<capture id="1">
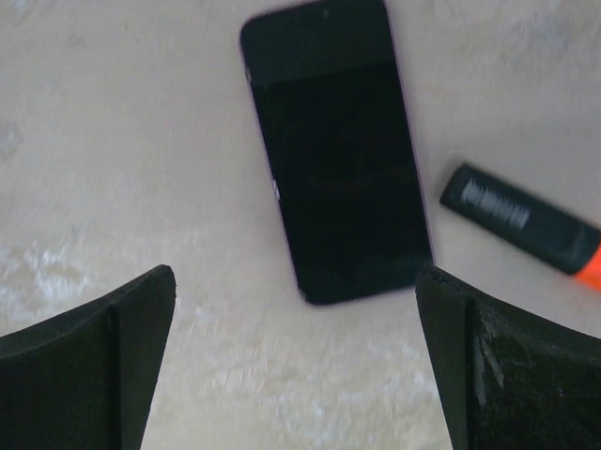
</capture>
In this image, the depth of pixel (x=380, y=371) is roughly 220 millimetres.
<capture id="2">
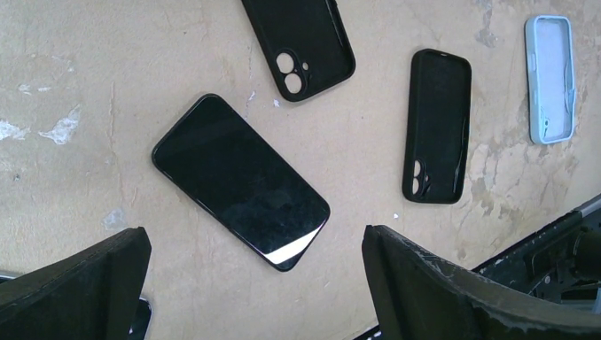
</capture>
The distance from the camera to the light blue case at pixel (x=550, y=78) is 486 millimetres.
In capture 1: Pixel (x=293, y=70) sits 198 millimetres from the camera.
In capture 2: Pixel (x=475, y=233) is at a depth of 437 millimetres.
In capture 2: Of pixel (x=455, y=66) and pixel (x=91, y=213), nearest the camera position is pixel (x=91, y=213).
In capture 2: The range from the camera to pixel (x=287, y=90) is 309 millimetres.
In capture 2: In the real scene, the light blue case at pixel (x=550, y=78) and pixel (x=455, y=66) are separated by 170 millimetres, point to point.
